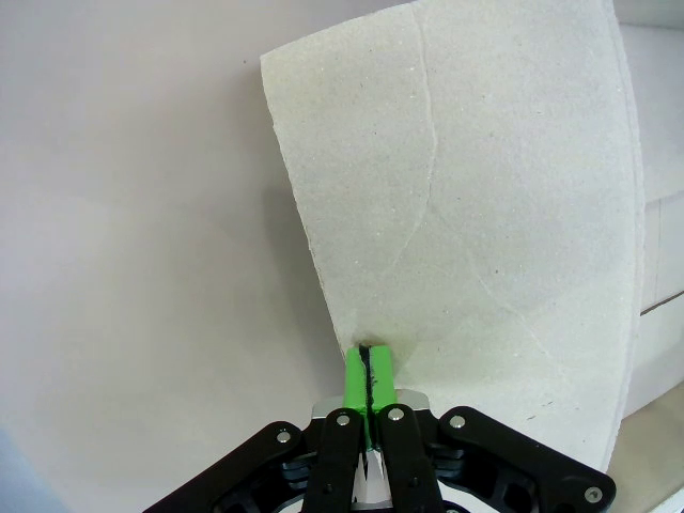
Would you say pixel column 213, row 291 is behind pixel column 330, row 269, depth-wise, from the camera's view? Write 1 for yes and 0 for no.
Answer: 1
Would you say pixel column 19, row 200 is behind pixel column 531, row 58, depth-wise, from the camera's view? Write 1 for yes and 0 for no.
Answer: 1
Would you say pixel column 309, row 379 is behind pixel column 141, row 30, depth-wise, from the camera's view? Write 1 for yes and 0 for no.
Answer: 1
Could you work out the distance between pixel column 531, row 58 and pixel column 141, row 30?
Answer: About 7.4 inches.
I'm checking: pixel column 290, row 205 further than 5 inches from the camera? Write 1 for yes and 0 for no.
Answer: 1
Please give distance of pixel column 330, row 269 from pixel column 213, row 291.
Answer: About 3.7 inches.
